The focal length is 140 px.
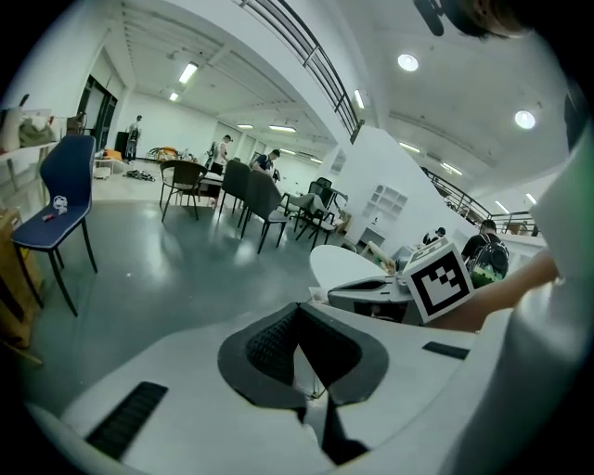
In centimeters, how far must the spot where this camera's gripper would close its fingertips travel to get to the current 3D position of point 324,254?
44.2

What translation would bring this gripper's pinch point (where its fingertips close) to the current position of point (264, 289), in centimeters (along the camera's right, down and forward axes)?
(-28.8, 41.2, 103.9)

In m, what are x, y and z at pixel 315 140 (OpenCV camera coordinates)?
(0.656, -3.421, 4.480)

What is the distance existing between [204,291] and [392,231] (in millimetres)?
4597

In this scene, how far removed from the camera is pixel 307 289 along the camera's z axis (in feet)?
4.570

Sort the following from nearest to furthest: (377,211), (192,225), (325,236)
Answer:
(192,225), (325,236), (377,211)

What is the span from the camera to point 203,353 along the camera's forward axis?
527mm

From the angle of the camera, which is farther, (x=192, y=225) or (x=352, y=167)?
(x=352, y=167)

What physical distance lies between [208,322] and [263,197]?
1111 millimetres

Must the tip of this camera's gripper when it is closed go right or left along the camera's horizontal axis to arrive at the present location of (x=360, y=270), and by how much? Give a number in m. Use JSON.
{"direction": "right", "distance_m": 0.273}

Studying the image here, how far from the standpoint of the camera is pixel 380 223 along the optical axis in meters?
3.952

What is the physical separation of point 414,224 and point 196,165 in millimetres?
5087

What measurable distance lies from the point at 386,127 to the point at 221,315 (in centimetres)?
988.4

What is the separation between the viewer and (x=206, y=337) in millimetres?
613

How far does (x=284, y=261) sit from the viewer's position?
170.3cm

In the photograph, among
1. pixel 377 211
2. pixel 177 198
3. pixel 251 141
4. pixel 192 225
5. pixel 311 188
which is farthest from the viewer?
pixel 251 141

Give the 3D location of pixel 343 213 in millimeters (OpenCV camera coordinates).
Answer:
(1401, -656, 4055)

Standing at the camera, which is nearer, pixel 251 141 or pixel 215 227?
pixel 215 227

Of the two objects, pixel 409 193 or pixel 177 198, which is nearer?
pixel 177 198

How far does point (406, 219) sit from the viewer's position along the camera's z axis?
3.561 m

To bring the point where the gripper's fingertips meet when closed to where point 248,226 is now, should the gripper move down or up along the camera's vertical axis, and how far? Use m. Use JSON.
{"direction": "up", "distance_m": 0.191}

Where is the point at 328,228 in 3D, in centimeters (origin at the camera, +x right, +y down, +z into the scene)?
(49.1, -11.2, 217.7)

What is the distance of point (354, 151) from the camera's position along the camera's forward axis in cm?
434.3

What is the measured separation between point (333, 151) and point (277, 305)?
441.4cm

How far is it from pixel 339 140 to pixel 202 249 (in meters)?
4.400

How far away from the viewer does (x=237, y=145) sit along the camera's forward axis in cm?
580.6

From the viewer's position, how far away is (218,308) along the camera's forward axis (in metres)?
0.813
